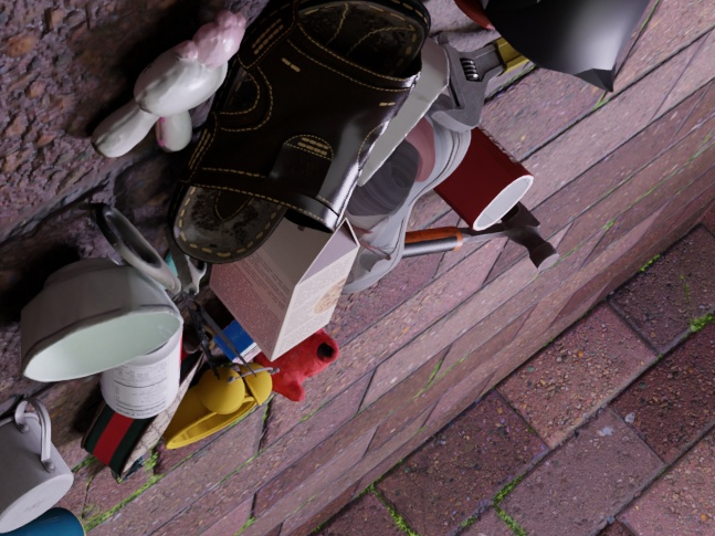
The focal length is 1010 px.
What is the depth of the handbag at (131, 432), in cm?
100.0
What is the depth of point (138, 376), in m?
0.825
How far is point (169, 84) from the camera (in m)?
0.593
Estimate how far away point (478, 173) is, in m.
1.016
